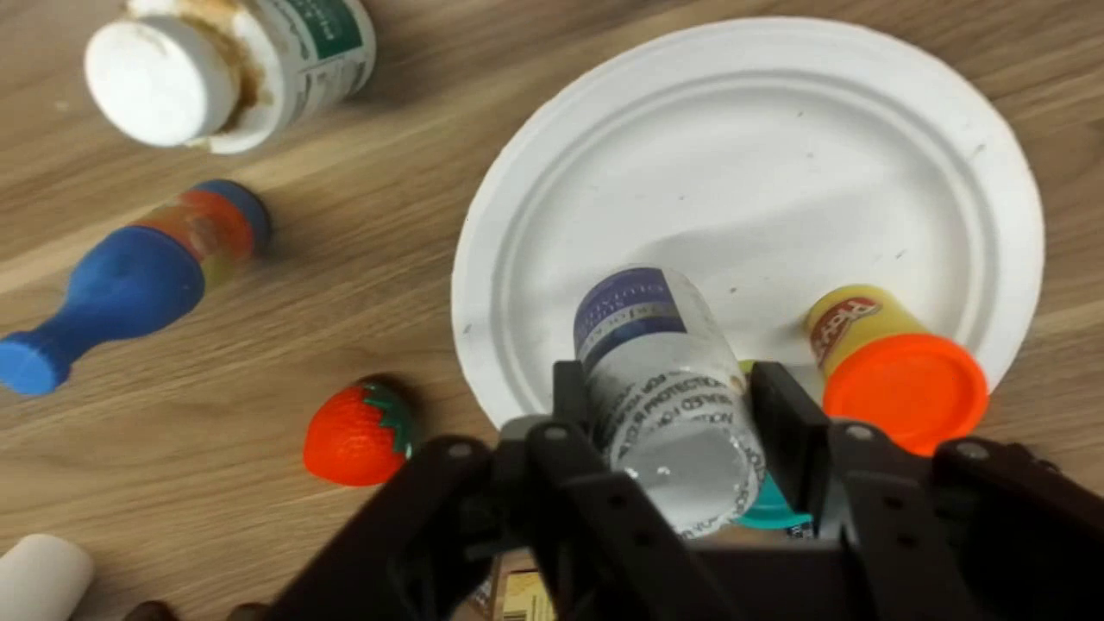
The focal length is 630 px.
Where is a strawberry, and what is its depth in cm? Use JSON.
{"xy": [354, 435], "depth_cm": 26.4}
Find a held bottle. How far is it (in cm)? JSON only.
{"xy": [668, 392], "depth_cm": 14.5}
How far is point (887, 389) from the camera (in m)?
0.214
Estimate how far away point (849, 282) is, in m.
0.253
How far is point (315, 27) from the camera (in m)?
0.176
